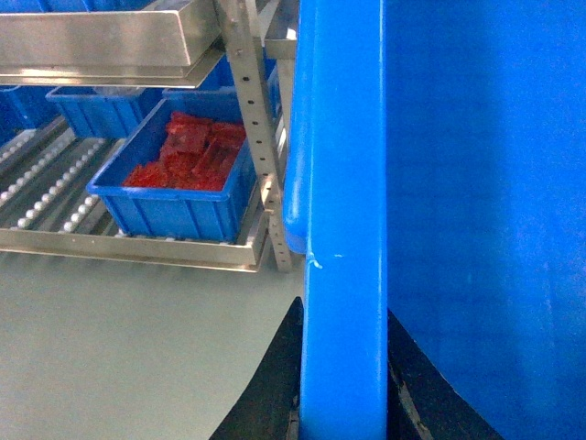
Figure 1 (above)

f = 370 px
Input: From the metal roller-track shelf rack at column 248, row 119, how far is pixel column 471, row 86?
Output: That's roughly 60.8 centimetres.
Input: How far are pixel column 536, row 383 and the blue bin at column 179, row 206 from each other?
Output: Around 83.9 centimetres, point to point.
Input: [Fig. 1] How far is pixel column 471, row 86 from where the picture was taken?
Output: It's roughly 24.1 centimetres from the lens.
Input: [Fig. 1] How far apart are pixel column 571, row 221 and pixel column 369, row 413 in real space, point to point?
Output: That's roughly 21.8 centimetres.
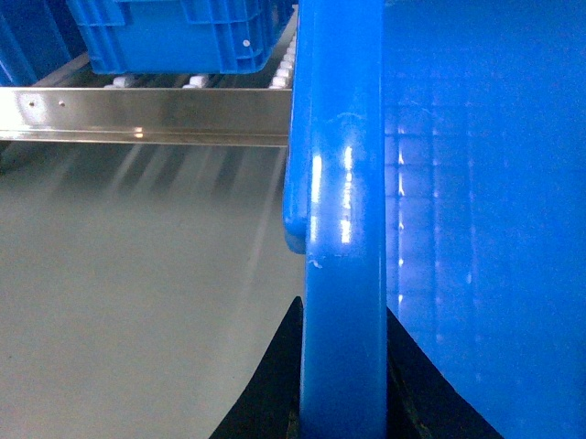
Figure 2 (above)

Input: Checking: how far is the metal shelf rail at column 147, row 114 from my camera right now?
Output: Around 64.1 centimetres.
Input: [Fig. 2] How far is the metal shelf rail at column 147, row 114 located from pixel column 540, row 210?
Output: Around 61.6 centimetres, point to point.
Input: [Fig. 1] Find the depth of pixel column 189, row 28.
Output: I'd estimate 51.7 centimetres.
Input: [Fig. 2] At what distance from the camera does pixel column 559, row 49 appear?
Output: Estimated at 25.8 centimetres.
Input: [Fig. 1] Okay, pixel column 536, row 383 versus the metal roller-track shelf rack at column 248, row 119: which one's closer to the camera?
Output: It's pixel column 536, row 383.
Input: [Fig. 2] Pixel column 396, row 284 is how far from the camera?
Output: About 23.2 centimetres.
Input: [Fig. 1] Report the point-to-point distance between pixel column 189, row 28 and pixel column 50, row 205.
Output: Close to 88.5 centimetres.
